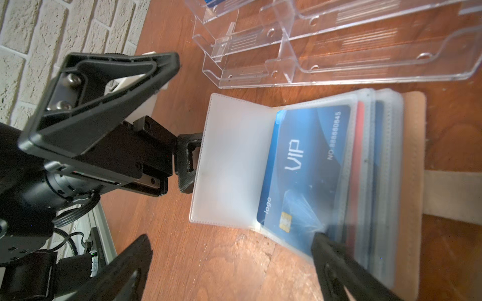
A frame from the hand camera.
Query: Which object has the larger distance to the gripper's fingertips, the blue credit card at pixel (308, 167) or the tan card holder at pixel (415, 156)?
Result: tan card holder
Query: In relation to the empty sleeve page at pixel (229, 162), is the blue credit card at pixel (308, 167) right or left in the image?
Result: right
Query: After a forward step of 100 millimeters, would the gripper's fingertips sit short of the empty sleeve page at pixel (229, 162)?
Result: No
